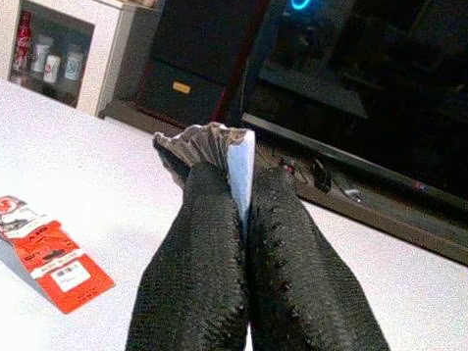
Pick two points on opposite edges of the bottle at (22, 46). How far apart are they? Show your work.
Real span ≈ 17.2 cm
Edge pixels: (19, 69), (27, 12)
Span in the image = sqrt((27 - 19)^2 + (69 - 12)^2) = 58 px
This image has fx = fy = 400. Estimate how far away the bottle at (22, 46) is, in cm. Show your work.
Distance = focal length * real span / span in the image = 400 * 17.2 / 58 = 118.6 cm
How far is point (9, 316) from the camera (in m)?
0.274
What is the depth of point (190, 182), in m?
0.086
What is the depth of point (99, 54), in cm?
108.7
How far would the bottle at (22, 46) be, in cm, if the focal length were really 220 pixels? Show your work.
Distance = focal length * real span / span in the image = 220 * 17.2 / 58 = 65.2 cm
